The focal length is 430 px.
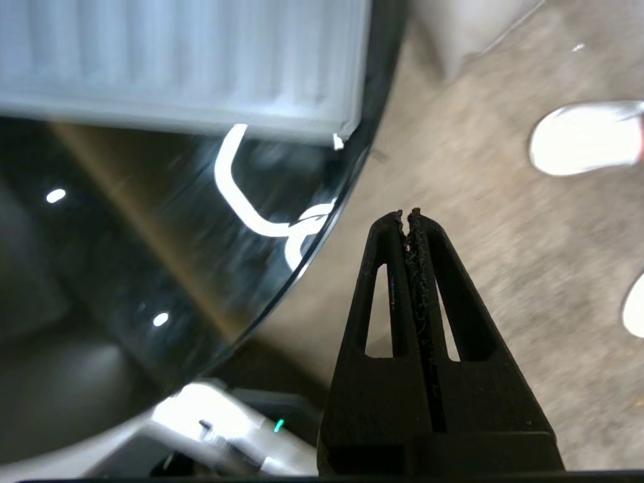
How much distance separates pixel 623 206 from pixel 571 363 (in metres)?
0.307

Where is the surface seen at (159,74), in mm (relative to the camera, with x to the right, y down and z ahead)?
(-114, -118, 318)

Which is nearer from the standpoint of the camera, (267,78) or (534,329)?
(267,78)

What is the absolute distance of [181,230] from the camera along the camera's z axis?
0.351m

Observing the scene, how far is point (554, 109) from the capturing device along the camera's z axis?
0.675 meters

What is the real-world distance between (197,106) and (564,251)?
671 mm

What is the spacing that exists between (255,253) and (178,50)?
0.514ft

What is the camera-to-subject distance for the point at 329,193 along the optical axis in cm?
33.6

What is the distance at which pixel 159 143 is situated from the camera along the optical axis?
335 millimetres

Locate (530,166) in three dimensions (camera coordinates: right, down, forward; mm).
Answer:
(353, -128, 700)

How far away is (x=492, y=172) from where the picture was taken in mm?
708

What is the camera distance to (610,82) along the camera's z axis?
2.159ft

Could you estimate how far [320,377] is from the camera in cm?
81.2

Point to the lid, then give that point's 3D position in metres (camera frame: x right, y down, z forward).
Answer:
(161,61), at (-0.112, -0.127, 0.316)

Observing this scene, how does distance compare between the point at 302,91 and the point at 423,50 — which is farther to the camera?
the point at 423,50

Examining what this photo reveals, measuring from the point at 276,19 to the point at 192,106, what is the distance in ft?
0.277

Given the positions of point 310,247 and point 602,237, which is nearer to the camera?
point 310,247

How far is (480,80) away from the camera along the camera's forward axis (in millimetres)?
675
